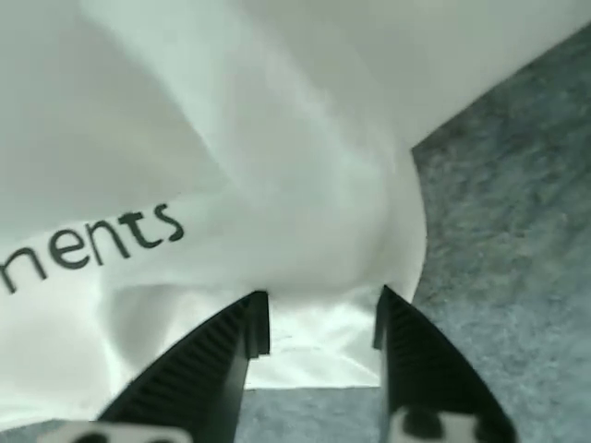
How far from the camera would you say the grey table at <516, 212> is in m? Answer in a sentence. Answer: The grey table at <516, 212> sits 0.115 metres from the camera.
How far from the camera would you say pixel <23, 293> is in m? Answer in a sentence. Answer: Pixel <23, 293> sits 0.156 metres from the camera.
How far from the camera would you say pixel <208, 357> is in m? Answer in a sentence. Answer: Pixel <208, 357> sits 0.113 metres from the camera.
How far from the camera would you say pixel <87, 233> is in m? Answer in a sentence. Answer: Pixel <87, 233> sits 0.148 metres from the camera.
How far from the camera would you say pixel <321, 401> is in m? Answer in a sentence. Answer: Pixel <321, 401> sits 0.151 metres from the camera.
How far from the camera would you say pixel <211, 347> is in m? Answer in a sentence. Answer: Pixel <211, 347> sits 0.117 metres from the camera.
